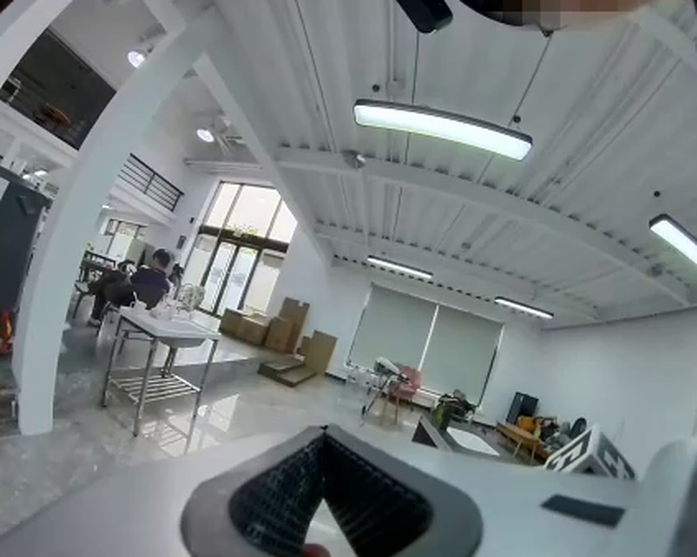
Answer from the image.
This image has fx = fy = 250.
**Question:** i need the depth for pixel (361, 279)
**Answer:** Somewhere near 5.04 metres.

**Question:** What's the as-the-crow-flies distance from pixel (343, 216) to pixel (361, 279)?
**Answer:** Straight line: 1.54 metres.

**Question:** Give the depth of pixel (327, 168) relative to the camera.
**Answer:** The depth is 2.47 metres.

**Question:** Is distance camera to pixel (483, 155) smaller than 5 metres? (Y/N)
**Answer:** Y.

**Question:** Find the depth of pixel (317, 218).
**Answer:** About 4.26 metres.

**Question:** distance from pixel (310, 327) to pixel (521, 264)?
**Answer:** I get 3.94 metres.

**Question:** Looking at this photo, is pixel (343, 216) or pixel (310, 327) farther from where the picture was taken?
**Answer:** Pixel (310, 327) is further away.

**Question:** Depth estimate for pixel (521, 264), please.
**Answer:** Pixel (521, 264) sits about 3.38 metres away.

